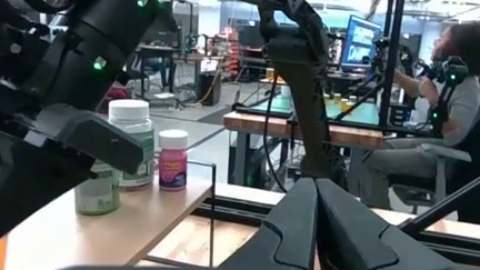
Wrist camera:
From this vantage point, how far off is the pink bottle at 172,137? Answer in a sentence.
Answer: The z-distance from the camera to the pink bottle at 172,137 is 482 millimeters.
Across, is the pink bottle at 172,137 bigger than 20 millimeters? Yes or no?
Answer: yes
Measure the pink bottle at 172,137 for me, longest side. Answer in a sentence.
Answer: Tip to tip, the pink bottle at 172,137 measures about 83 millimeters.
